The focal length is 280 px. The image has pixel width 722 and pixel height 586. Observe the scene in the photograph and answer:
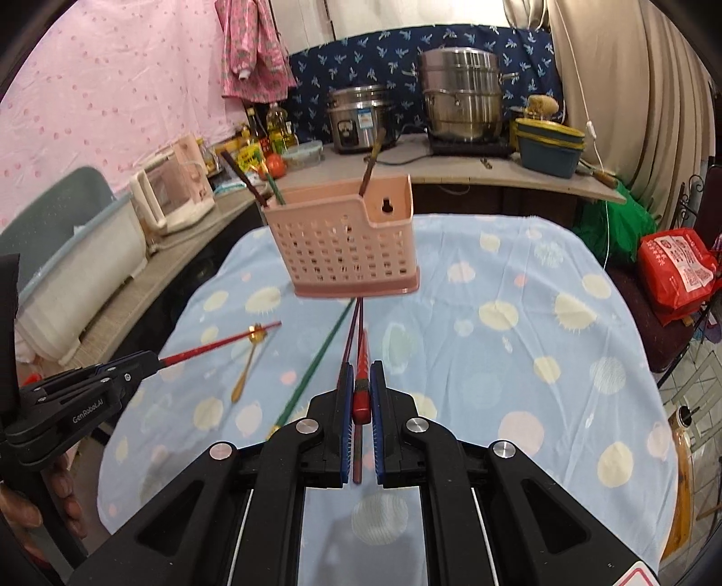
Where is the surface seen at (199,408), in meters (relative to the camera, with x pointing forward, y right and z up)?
(0.288, -0.204, -0.132)

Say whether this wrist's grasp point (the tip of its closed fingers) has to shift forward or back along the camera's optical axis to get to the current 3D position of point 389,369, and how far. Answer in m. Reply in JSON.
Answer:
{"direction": "forward", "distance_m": 0.166}

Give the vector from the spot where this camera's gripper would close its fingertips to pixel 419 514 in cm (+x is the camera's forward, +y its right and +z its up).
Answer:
(4.7, 4.5, -13.6)

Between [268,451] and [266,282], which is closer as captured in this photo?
[268,451]

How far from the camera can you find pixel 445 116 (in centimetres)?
70.0

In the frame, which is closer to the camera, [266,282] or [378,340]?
[378,340]

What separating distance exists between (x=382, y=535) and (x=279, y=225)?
1.172ft

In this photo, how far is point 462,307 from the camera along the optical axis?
33.7 cm

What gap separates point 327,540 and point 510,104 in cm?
133.1

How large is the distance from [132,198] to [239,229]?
37.0cm

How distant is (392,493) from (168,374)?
0.346 meters

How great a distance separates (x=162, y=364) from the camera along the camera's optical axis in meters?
0.181

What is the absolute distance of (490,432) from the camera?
0.709ft

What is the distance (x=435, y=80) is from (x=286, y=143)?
64.4 centimetres

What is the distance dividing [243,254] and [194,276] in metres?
0.255

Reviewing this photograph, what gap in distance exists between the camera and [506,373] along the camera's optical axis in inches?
10.08

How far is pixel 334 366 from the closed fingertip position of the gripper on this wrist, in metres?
0.187

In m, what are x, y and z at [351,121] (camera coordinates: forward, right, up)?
(0.831, -0.041, 0.639)

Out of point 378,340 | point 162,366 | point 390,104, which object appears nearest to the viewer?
point 162,366

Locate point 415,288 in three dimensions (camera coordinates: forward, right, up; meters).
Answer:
(0.380, 0.072, 0.020)

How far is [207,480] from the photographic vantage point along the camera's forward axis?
0.046 m

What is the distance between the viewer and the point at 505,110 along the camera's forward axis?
0.782 m

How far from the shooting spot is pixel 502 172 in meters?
0.631

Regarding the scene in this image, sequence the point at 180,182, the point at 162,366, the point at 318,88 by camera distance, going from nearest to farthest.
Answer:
the point at 162,366, the point at 180,182, the point at 318,88

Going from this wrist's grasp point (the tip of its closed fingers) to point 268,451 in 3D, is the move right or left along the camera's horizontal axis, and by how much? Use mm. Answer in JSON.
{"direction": "left", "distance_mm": 25}

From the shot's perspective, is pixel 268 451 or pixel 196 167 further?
pixel 196 167

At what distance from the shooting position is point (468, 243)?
416mm
